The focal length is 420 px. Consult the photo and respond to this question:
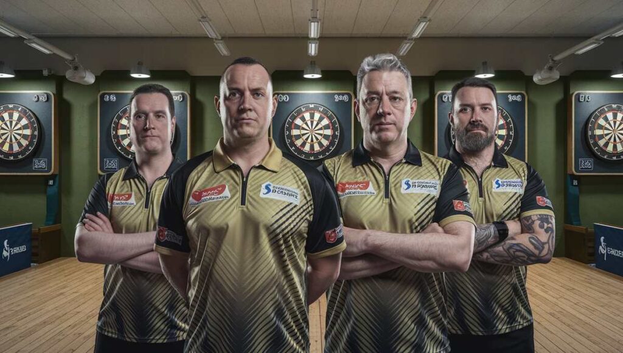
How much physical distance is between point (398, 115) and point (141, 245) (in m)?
1.14

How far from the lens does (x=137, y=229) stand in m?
1.79

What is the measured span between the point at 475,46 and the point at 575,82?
165cm

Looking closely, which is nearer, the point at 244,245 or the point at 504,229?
the point at 244,245

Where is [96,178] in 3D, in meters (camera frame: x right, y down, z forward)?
(-3.50, 0.03, 6.78)

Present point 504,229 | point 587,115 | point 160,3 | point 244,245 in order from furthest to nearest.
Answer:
point 587,115
point 160,3
point 504,229
point 244,245

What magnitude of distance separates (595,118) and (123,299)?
23.6 feet

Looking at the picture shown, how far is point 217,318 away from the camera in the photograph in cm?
130

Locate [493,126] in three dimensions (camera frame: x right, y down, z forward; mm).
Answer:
(795, -219, 1818)

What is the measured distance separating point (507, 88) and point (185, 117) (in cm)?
503

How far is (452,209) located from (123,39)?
678 cm

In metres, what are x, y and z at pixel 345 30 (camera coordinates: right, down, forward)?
(0.54, -2.28, 6.52)

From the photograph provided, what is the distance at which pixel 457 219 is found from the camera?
1490 mm

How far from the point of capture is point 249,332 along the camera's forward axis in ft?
4.26

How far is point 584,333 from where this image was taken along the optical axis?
360 centimetres

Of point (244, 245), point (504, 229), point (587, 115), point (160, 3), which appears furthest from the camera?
point (587, 115)

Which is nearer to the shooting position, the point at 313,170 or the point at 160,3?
the point at 313,170

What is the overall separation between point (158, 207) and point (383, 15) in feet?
16.5

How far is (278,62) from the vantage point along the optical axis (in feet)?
22.2

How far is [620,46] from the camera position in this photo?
265 inches

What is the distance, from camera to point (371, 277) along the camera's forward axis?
151 cm

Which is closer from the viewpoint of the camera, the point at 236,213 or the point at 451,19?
the point at 236,213

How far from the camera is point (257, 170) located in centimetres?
140
